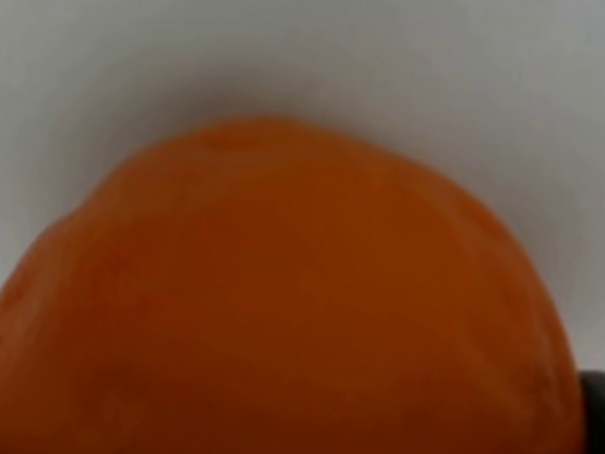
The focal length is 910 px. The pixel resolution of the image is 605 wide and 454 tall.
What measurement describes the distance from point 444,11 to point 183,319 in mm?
64

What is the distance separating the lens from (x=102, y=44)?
0.132m

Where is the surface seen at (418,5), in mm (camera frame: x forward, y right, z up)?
(128, 16, 31)

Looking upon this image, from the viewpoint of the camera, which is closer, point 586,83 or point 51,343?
point 51,343

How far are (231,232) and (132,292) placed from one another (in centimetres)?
1.2

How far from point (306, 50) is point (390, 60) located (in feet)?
0.040

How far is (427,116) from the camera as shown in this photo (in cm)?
13.4

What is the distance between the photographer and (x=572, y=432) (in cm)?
10.8

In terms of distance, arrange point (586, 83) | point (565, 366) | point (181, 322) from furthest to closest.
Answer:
point (586, 83) > point (565, 366) > point (181, 322)

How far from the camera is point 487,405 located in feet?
0.307

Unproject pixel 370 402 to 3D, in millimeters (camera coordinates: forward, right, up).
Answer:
(89, 6, -17)

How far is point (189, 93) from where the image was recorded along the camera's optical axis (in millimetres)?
134

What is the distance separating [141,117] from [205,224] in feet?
0.152

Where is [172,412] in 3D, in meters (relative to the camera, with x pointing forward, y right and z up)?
(0.087, -0.012, -0.018)

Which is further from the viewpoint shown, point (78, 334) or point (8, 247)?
point (8, 247)

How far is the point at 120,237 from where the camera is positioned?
9.7 cm

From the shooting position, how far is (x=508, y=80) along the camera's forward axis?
0.433ft

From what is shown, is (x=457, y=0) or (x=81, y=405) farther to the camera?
(x=457, y=0)

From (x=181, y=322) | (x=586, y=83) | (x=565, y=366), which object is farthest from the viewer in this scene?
(x=586, y=83)

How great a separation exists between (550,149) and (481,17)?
0.022m

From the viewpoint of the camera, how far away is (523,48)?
5.12 inches

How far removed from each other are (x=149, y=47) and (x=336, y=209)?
0.163 ft

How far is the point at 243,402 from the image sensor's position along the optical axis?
0.284 ft
